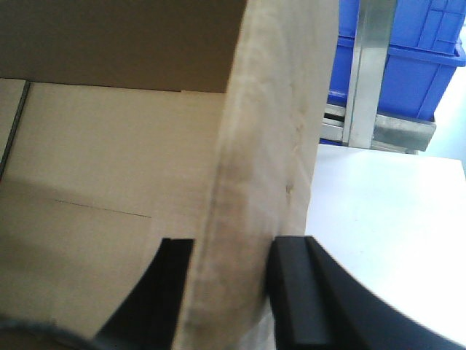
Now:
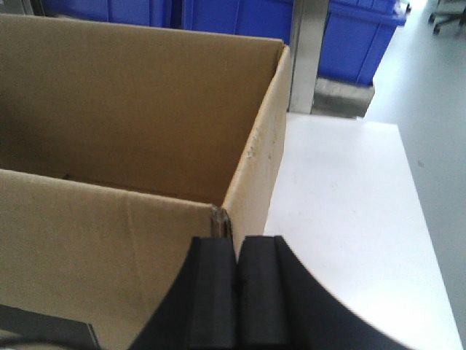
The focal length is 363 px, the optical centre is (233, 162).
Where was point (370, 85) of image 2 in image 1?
[432, 121]
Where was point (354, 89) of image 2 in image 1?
[415, 124]
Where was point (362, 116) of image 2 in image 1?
[424, 150]
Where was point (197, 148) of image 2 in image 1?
hidden
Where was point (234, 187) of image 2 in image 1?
hidden
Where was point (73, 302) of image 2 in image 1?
out of view
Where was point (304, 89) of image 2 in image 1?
[364, 125]
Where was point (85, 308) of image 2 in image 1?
out of view
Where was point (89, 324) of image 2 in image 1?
out of view
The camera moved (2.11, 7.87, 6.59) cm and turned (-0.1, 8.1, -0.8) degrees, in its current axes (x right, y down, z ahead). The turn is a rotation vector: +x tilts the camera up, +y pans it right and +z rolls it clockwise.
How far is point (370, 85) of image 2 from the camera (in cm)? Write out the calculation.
In image 1: (432, 121)
Lens distortion: small
Corrected for the turn = (432, 121) rotated by (0.1, -8.1, 0.8) degrees = (370, 125)
Shift in y = 125 - 85 = 40 px
Pixels from centre = 125 - 162 = -37 px
Depth = (focal length * move down - pixels from centre * move ahead) / shift = (363 * 7.87 - (-37) * 6.59) / 40 = (2856.81 - (-243.83)) / 40 = 3100.64 / 40 = 77.5 cm
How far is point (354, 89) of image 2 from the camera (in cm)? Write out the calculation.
In image 1: (415, 124)
Lens distortion: small
Corrected for the turn = (415, 124) rotated by (0.1, -8.1, 0.8) degrees = (355, 128)
Shift in y = 128 - 89 = 39 px
Pixels from centre = 128 - 162 = -34 px
Depth = (focal length * move down - pixels from centre * move ahead) / shift = (363 * 7.87 - (-34) * 6.59) / 39 = (2856.81 - (-224.06)) / 39 = 3080.87 / 39 = 79.0 cm
